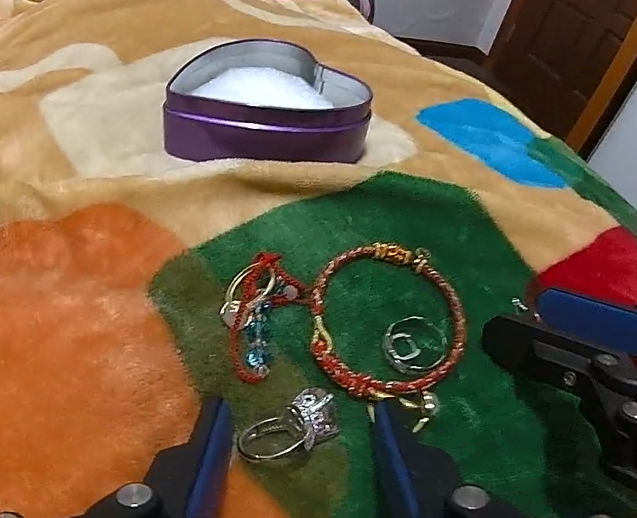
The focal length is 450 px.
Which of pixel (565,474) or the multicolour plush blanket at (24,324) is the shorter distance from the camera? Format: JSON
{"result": "multicolour plush blanket at (24,324)"}
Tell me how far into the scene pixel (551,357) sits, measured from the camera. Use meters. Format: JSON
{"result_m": 0.130}
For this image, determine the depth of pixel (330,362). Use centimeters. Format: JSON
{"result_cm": 13.7}
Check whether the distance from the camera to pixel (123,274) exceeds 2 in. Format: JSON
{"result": true}
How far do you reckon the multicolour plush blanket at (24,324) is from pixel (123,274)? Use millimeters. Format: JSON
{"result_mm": 49}
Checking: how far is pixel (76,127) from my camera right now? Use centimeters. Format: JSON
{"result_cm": 20.1}
